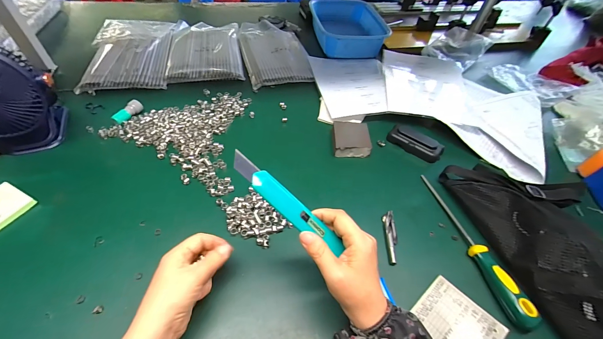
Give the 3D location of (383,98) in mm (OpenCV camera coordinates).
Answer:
(189, -165, 613)

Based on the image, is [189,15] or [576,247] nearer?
[576,247]

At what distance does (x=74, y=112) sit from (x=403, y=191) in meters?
0.677

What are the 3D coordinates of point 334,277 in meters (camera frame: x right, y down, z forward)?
(0.031, 0.102, 0.249)

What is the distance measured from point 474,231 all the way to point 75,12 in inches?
54.06

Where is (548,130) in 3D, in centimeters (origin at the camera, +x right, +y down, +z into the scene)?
(57.7, -9.1, 61.9)

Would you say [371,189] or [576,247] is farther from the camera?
[371,189]

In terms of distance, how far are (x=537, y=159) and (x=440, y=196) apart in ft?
0.767

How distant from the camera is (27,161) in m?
0.461

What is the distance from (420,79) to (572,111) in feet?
1.257

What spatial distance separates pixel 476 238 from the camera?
406 millimetres

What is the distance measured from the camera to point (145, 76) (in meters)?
0.632

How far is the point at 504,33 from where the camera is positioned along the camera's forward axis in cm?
98.7

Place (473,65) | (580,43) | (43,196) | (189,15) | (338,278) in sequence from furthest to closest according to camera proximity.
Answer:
1. (580,43)
2. (189,15)
3. (473,65)
4. (43,196)
5. (338,278)

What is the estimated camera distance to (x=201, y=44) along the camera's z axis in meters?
0.754

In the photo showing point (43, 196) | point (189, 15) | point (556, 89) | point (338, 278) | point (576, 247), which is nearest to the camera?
point (338, 278)

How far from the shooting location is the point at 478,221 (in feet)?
1.370

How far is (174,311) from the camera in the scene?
0.834ft

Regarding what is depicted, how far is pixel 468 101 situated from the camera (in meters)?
0.694

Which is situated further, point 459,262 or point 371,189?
point 371,189

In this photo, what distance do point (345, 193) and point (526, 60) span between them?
1014 mm

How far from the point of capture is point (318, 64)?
0.758m

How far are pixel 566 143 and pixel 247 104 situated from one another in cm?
71.9
